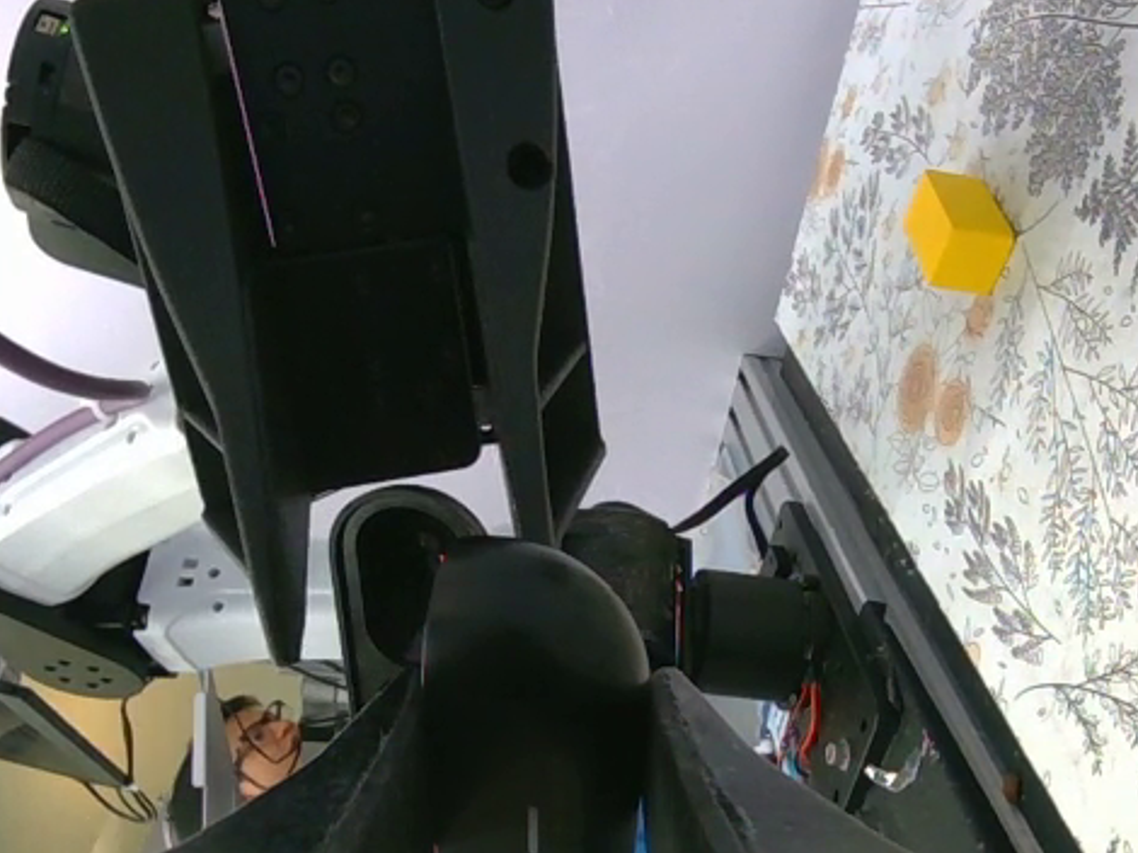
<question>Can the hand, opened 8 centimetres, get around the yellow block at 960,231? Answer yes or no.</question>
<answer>Yes</answer>
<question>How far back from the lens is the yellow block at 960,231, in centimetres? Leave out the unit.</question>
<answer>38.5</answer>
